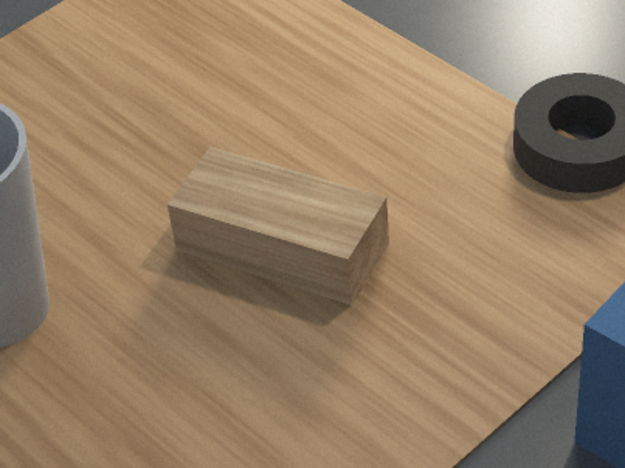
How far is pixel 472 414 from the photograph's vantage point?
675mm

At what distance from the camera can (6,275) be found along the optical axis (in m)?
0.69

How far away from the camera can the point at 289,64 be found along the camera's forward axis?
84.2cm

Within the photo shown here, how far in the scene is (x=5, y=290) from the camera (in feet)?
2.28

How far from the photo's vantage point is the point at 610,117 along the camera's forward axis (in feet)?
2.55

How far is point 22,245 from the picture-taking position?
0.69 m

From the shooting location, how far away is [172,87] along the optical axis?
835mm

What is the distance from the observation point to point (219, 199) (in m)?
0.73

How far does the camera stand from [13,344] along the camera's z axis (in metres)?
0.72
